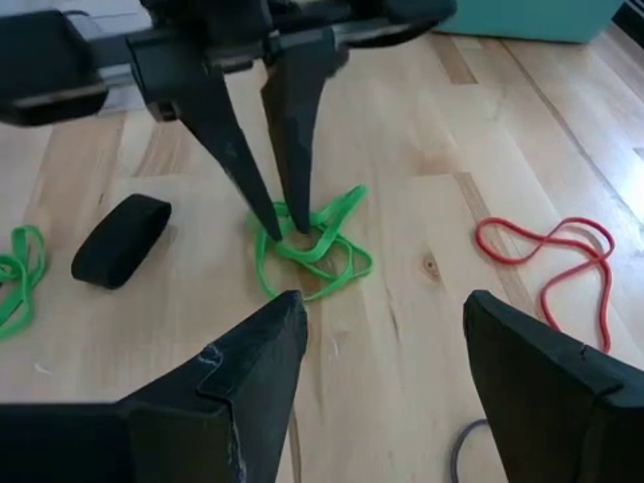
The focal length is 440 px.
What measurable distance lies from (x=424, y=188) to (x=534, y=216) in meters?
0.069

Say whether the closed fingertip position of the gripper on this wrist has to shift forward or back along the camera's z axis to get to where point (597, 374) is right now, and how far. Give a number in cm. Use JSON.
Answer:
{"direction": "back", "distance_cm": 4.5}

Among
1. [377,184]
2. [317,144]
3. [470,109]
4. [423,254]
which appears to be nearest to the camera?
[423,254]

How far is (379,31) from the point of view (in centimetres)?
19.4

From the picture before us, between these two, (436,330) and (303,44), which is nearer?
(303,44)

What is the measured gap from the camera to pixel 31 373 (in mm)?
194

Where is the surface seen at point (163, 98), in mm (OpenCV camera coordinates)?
(-58, -53, 164)

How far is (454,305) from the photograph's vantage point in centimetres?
21.9

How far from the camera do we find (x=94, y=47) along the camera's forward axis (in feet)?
0.527

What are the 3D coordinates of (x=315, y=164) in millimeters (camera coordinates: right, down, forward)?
(-3, -49, 277)

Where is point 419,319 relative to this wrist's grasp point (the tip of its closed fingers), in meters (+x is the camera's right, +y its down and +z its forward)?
(0.030, 0.021, 0.105)

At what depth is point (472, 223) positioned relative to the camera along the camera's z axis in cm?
25.1

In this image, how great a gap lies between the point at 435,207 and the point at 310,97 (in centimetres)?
11.3

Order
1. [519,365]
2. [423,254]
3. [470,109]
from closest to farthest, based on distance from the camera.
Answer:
[519,365] → [423,254] → [470,109]

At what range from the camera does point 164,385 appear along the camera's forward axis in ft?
0.207

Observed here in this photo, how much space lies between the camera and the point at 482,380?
0.306 ft

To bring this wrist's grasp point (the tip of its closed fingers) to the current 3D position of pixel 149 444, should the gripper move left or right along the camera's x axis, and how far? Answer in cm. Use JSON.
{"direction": "left", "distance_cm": 3.2}

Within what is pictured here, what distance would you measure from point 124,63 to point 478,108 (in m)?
0.247

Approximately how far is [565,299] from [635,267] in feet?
0.177

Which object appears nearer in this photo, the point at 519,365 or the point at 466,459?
the point at 519,365

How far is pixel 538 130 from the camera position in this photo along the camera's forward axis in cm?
30.5

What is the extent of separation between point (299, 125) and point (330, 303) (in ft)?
0.287

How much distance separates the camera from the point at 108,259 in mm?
210

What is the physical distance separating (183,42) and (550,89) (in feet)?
0.974

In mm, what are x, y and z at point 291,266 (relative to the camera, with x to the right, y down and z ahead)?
(-15, 13, 231)

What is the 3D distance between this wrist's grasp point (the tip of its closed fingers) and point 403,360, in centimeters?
10.2

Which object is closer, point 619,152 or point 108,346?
point 108,346
